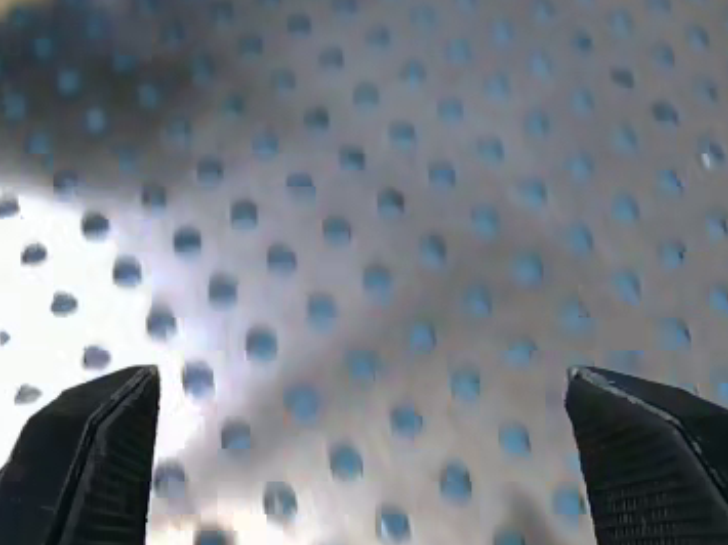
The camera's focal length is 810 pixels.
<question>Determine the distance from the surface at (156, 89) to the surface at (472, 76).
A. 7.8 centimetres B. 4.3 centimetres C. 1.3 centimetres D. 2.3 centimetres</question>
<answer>A</answer>
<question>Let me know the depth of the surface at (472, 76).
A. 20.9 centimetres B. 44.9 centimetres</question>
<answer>A</answer>
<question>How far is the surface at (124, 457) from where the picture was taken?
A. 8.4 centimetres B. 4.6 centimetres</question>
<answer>A</answer>
